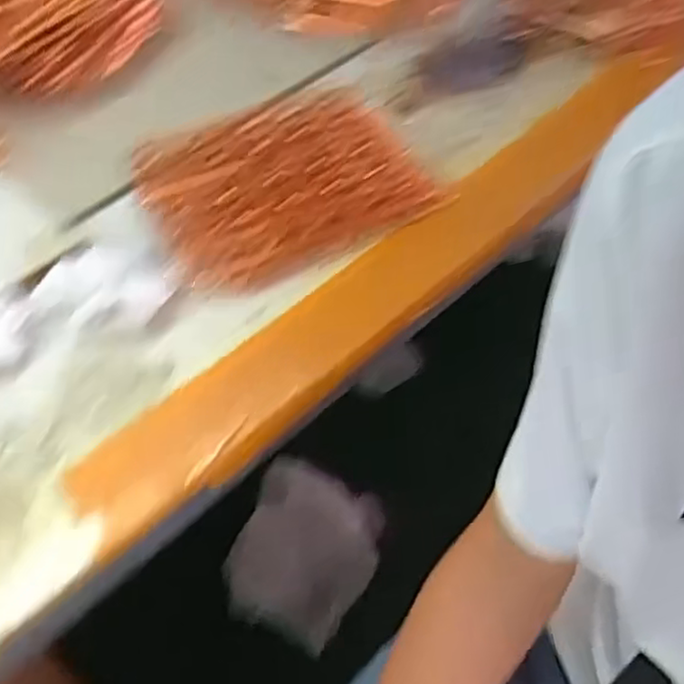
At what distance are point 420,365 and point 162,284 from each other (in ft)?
1.669

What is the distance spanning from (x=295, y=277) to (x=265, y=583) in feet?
1.929

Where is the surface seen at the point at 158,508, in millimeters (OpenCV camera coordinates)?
(-133, 120, 523)

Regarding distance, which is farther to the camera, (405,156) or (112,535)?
(405,156)

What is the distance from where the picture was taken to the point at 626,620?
46.7 centimetres

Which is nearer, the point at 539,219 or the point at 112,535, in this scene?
the point at 112,535

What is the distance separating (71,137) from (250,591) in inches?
25.64

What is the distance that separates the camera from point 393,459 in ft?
3.539

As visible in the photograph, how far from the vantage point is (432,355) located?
3.379 ft

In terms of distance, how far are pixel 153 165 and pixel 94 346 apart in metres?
0.189

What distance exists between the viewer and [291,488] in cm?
104.5

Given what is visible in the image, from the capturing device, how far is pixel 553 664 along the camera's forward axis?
53.0 cm

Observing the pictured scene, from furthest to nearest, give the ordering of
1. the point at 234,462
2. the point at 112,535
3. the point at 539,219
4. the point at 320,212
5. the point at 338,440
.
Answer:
the point at 338,440, the point at 539,219, the point at 320,212, the point at 234,462, the point at 112,535

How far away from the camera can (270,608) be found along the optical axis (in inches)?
41.06

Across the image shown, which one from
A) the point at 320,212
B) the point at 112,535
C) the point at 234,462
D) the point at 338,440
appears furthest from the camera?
the point at 338,440

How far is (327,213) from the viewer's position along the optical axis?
629 mm

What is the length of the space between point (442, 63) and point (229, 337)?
0.413 metres

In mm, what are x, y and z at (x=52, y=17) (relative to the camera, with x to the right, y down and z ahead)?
(-285, -320, 713)

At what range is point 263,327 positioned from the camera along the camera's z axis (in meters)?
0.605

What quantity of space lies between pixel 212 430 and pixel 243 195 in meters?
0.217

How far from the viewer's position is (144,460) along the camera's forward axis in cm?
51.7

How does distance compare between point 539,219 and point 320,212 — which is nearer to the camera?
point 320,212

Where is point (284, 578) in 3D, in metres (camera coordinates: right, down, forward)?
(-0.084, 0.344, 1.051)
